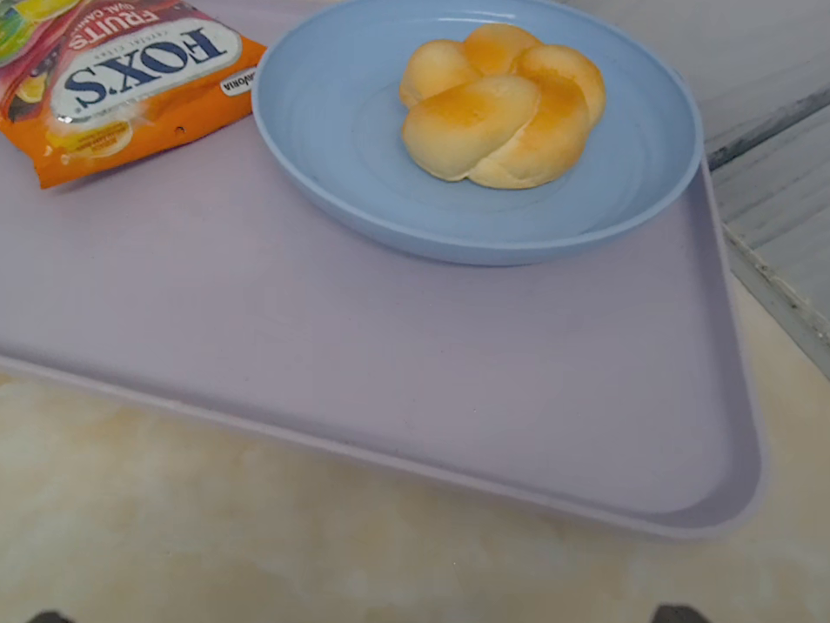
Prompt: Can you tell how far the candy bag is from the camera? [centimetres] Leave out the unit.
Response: 24.1

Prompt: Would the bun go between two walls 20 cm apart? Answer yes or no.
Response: yes

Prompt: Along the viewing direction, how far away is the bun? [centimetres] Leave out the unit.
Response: 22.6

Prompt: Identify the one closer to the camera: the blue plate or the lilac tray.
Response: lilac tray

